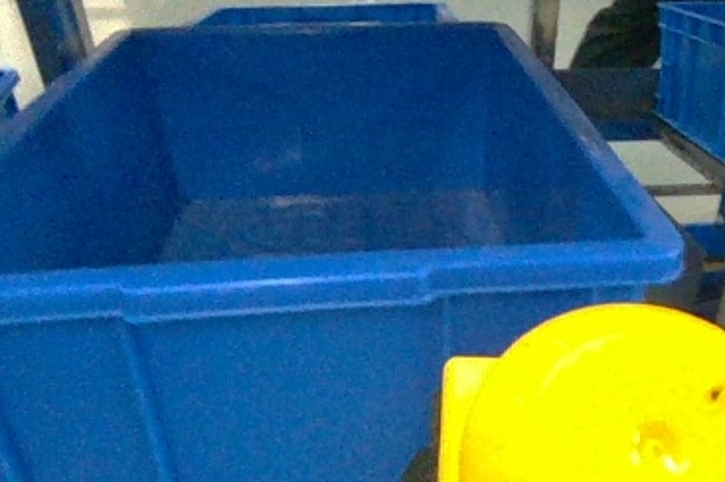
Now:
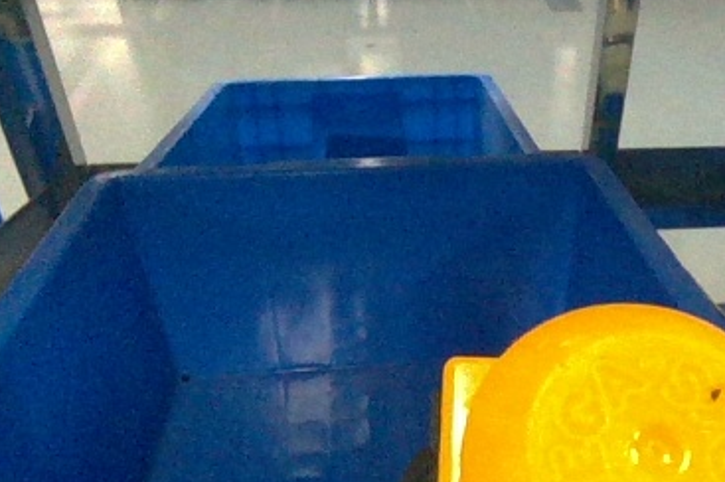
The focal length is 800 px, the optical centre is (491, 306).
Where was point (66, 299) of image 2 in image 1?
[103, 94]
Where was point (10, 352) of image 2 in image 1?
[69, 104]
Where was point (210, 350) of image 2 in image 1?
[207, 181]
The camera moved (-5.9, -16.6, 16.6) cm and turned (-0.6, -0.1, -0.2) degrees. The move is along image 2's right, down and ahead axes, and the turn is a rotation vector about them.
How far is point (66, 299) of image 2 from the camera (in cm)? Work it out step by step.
Match in image 1: (103, 94)
Lens distortion: small
With the camera's turn undone = (103, 94) rotated by (0.6, 0.1, 0.2) degrees = (104, 84)
Shift in y = 84 - 299 = -215 px
Pixels from centre = 84 - 306 = -222 px
Depth = (focal length · move down - pixels from centre · move ahead) / shift = (800 · (-16.6) - (-222) · 16.6) / (-215) = (-13280 - (-3685.2)) / (-215) = -9594.8 / (-215) = 44.6 cm
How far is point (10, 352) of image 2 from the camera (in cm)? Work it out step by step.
Match in image 1: (69, 104)
Lens distortion: small
With the camera's turn undone = (69, 104) rotated by (0.6, 0.1, 0.2) degrees = (70, 94)
Shift in y = 94 - 352 = -258 px
Pixels from centre = 94 - 306 = -212 px
Depth = (focal length · move down - pixels from centre · move ahead) / shift = (800 · (-16.6) - (-212) · 16.6) / (-258) = (-13280 - (-3519.2)) / (-258) = -9760.8 / (-258) = 37.8 cm
